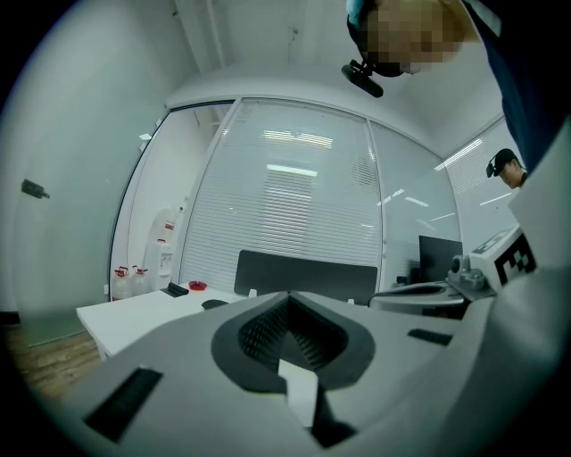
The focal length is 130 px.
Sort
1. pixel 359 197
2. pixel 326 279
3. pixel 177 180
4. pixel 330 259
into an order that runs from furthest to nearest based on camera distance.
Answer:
pixel 177 180, pixel 359 197, pixel 330 259, pixel 326 279

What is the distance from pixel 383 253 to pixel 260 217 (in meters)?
0.815

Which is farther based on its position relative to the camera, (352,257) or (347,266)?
(352,257)

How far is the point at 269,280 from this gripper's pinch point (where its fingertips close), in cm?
61.4

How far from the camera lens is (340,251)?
765 mm

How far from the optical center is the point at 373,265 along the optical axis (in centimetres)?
75.6

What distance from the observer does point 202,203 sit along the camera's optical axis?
2.563 feet

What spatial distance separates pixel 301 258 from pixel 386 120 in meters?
1.755

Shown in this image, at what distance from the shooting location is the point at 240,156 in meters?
0.856

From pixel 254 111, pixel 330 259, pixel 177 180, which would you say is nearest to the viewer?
pixel 330 259

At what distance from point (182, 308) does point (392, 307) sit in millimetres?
614

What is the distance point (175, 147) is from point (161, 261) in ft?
5.646

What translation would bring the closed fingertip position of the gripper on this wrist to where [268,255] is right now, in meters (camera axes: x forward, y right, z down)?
(0.590, -0.098, 0.086)

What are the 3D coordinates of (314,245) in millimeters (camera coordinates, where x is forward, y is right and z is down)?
(765, 169, 96)

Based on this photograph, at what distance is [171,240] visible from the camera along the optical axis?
1.665 m

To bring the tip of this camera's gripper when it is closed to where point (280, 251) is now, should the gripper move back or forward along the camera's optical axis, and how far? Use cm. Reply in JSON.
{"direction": "forward", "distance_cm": 64.1}

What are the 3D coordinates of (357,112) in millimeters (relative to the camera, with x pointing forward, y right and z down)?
(1015, 733, -1187)

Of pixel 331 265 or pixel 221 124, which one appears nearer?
pixel 331 265

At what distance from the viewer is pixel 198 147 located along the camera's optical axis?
2.096 meters

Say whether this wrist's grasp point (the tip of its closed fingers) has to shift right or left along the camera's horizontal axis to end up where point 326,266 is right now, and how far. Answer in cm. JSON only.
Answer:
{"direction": "right", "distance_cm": 21.4}

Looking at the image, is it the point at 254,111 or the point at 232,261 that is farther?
the point at 254,111

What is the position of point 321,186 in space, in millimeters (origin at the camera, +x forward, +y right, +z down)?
(838, 237, -283)

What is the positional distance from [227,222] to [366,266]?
33.77 inches

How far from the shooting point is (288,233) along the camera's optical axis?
771 mm

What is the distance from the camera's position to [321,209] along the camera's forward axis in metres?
0.808

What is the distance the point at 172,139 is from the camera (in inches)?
57.10

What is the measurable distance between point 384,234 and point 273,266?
757 millimetres
